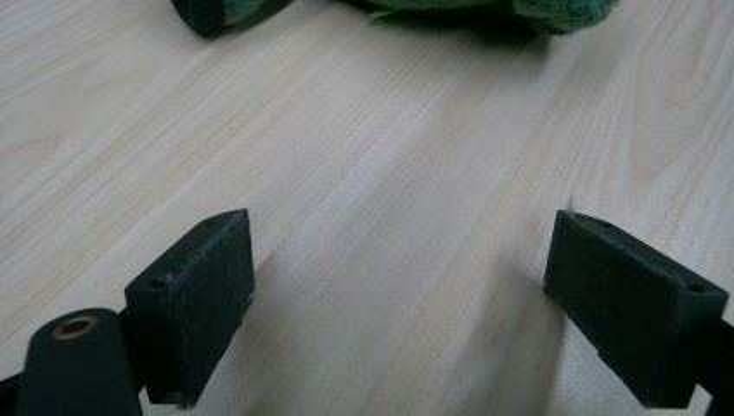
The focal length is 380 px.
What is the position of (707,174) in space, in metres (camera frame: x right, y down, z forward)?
(0.110, -0.011, 0.121)

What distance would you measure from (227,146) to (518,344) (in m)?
0.106

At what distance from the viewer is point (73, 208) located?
0.114 m

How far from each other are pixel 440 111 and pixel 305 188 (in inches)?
2.17

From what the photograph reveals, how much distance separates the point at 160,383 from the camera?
6.2 cm

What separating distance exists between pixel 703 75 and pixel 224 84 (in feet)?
0.593

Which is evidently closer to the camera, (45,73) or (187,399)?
(187,399)

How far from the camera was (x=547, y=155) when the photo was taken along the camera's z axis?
4.89 inches

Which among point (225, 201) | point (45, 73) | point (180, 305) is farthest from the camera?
point (45, 73)

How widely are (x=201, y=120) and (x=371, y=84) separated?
0.062 meters

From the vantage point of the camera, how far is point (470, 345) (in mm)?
97

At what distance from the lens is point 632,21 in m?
0.156

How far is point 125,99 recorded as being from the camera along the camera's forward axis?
135 mm

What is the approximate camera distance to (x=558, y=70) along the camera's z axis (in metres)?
0.143

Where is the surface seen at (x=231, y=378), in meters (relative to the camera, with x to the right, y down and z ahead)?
(-0.034, 0.042, 0.093)

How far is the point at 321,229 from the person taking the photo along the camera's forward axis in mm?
112

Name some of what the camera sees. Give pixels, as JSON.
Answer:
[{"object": "garment", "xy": [561, 9]}]
